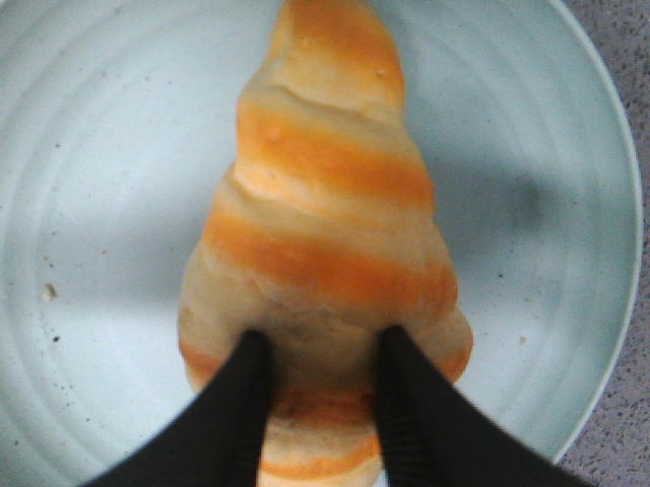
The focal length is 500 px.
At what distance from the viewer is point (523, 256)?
0.173m

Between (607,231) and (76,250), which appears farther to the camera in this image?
(607,231)

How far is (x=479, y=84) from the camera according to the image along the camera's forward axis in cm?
14.9

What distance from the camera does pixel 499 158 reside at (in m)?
0.160

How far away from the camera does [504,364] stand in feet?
0.595

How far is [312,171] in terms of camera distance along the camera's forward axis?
0.109m

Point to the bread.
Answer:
[329, 244]

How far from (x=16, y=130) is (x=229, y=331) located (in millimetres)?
71

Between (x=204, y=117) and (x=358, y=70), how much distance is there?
0.149 ft

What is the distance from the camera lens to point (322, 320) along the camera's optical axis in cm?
10.9

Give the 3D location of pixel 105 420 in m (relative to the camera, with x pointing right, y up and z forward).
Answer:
(-0.067, -0.057, 0.151)

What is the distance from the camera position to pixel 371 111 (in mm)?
117

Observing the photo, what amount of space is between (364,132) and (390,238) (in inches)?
0.99

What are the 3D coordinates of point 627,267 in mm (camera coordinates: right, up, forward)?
(93, -11, 157)

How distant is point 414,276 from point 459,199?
0.182ft

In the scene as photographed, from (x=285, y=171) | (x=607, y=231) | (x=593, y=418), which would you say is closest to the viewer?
(x=285, y=171)

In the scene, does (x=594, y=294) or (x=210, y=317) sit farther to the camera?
(x=594, y=294)

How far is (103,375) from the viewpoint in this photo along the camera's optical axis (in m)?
0.148

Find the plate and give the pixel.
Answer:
[91,153]
